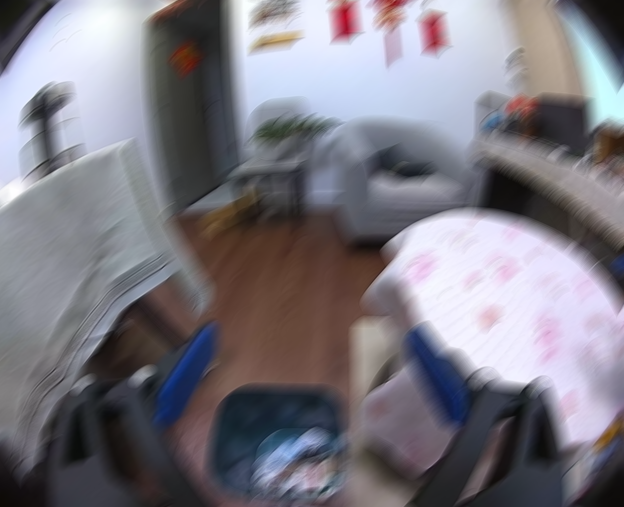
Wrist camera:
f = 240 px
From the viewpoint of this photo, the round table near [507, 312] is eight inches away.
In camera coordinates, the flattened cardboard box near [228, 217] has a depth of sixty-two inches.
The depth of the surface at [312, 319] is thirty-six inches.
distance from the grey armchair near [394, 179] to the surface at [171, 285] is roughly fifty-two inches
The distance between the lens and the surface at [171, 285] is forty-four inches.
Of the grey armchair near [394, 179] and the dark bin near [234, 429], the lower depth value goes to the dark bin.
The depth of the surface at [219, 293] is forty-one inches.
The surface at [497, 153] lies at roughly forty-two inches from the camera.
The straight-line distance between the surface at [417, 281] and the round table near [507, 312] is five inches.
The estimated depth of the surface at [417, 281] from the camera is ten inches.
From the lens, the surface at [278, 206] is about seventy-two inches away.
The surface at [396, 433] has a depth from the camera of nine inches.
